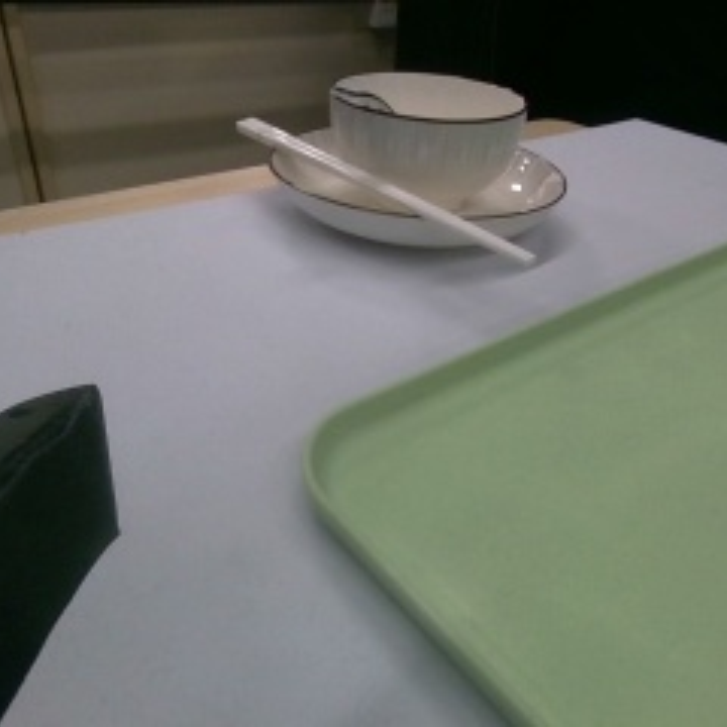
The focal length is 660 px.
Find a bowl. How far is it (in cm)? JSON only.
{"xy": [428, 128], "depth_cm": 33.4}
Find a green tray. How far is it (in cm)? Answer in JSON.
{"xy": [525, 483], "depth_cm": 21.7}
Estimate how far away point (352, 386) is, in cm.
26.2
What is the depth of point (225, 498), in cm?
20.7
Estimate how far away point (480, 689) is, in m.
0.158
